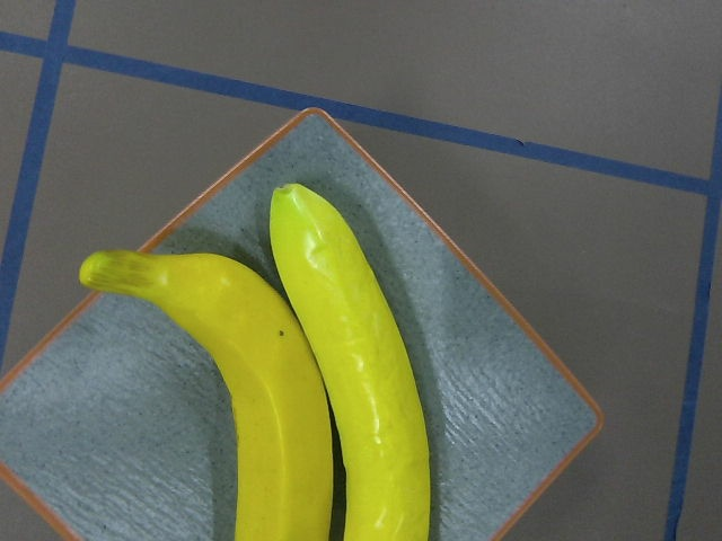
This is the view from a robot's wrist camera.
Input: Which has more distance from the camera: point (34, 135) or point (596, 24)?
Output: point (596, 24)
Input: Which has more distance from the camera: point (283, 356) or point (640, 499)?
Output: point (640, 499)
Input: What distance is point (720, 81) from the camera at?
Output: around 34.2cm
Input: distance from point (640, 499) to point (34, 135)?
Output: around 41.7cm
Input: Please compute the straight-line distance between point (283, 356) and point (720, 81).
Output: around 33.5cm
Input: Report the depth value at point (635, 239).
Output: around 33.1cm
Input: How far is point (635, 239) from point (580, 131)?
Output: around 7.7cm
